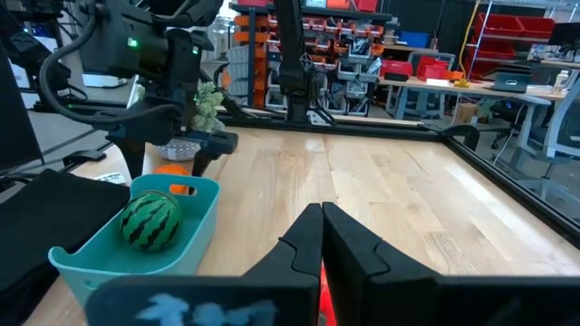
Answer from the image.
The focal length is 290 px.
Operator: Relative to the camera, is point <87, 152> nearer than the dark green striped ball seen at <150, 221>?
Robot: No
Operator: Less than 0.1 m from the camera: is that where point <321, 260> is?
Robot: Yes
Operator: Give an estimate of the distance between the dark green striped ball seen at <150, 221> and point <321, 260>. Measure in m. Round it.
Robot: 0.26 m
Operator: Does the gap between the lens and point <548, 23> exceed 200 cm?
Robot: Yes
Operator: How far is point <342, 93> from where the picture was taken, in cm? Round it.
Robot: 216 cm
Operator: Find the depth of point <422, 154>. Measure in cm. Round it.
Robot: 63 cm
